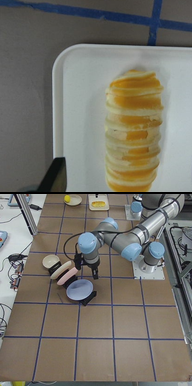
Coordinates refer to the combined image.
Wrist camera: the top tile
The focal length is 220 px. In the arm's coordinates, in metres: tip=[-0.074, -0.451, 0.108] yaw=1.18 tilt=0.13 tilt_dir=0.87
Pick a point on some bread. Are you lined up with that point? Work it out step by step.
Bread: pixel (134, 130)
Where the gripper would land: (115, 128)
Error right in the picture ≈ 0.019 m
Error up in the picture ≈ -0.002 m
Picture right, in the arm's axes = (cos(yaw), sin(yaw)) = (cos(1.18), sin(1.18)) = (0.381, 0.925)
Picture up, in the arm's axes = (-sin(yaw), cos(yaw)) = (-0.925, 0.381)
Move = error right × picture right + error up × picture up = 0.019 × (0.381, 0.925) + (-0.002) × (-0.925, 0.381) = (0.009, 0.017) m
Goal = tip + move = (-0.074, -0.451) + (0.009, 0.017) = (-0.065, -0.434) m
Length of the move = √(0.009² + 0.017²) = 0.019 m
Lined up (within 0.02 m)? 0.019 < 0.02, so yes
